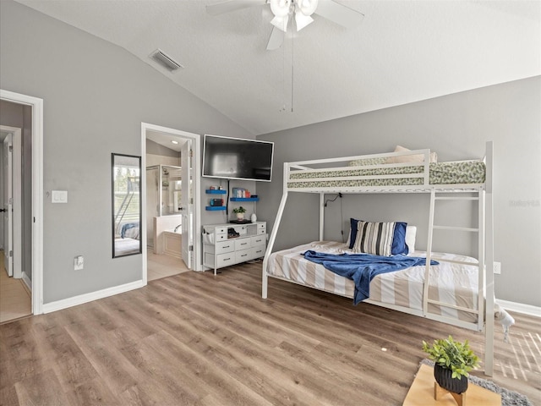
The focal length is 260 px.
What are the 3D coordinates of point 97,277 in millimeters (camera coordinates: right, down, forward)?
(-2123, 909, 3215)

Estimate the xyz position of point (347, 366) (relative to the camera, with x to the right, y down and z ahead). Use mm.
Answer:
(562, 1202, 1923)

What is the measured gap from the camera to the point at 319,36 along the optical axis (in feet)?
9.07

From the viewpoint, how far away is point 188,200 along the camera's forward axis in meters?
4.37

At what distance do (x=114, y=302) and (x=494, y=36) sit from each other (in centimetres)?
479

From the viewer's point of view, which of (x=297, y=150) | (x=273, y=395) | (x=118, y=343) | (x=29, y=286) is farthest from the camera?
(x=297, y=150)

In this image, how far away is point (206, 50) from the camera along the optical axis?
3.21 m

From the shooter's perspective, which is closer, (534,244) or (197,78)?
(534,244)

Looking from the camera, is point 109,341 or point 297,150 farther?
point 297,150

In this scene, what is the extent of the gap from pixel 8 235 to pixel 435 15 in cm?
613

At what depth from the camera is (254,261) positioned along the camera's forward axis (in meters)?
4.91

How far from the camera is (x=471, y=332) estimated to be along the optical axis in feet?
7.86

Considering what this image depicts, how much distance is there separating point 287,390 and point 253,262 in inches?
126

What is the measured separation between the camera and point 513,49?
2510 mm

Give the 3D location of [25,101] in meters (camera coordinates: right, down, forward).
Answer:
(-2.49, -1.04, 2.67)

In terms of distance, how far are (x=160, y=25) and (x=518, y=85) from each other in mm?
3993

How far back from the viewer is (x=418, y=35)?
253 cm

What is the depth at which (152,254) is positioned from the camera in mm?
5555

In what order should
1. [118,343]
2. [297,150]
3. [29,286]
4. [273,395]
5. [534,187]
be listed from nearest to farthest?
1. [273,395]
2. [118,343]
3. [534,187]
4. [29,286]
5. [297,150]

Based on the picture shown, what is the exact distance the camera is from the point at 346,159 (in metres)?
2.82

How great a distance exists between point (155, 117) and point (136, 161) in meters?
0.71

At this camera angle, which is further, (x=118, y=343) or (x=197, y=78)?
(x=197, y=78)

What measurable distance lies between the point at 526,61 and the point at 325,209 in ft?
9.21
